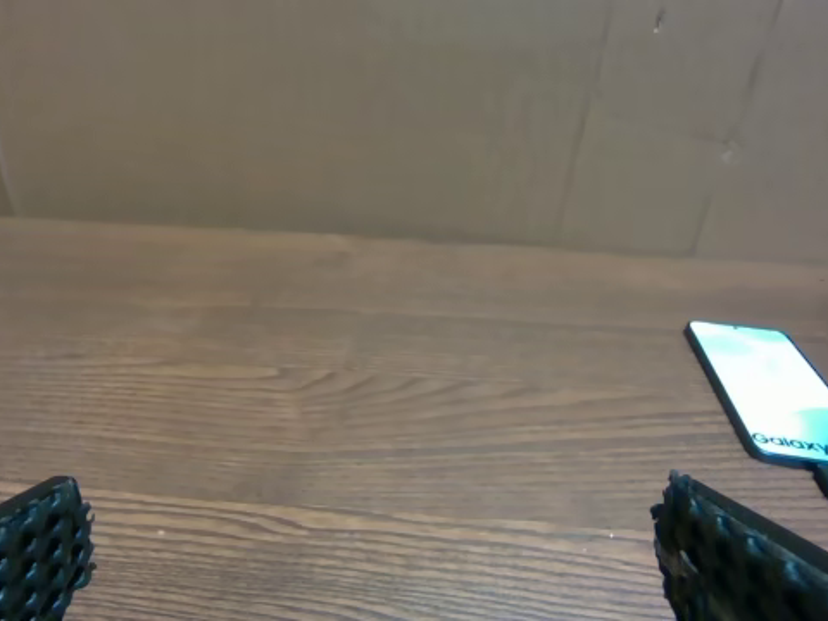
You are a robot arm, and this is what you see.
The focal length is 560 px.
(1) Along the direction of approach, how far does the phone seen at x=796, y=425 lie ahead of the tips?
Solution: 0.218 meters
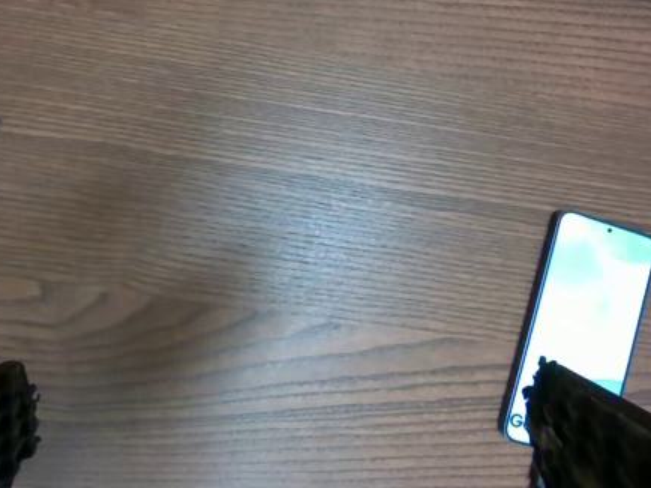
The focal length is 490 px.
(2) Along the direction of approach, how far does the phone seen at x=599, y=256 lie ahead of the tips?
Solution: 0.213 meters
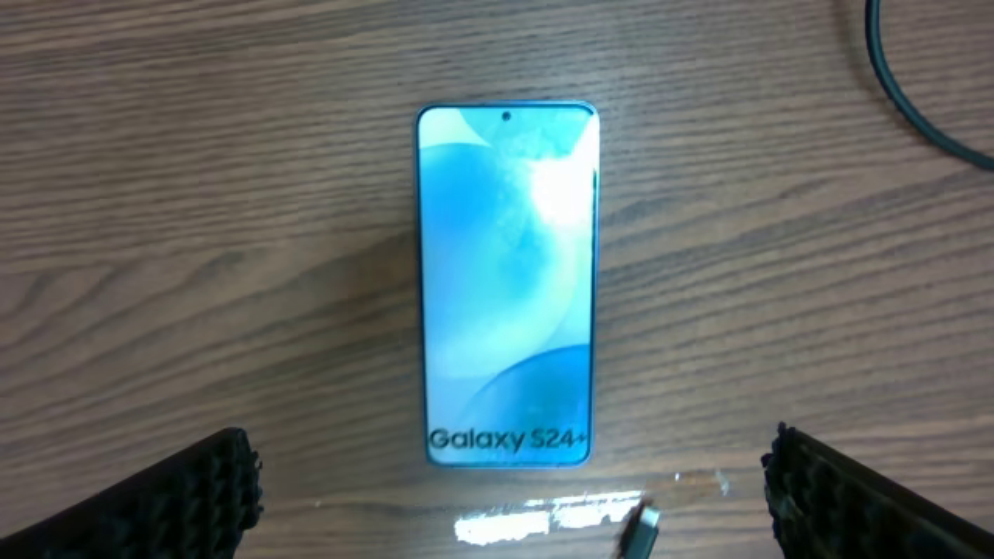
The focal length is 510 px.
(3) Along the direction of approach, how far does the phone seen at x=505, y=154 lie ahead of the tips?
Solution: 0.138 meters
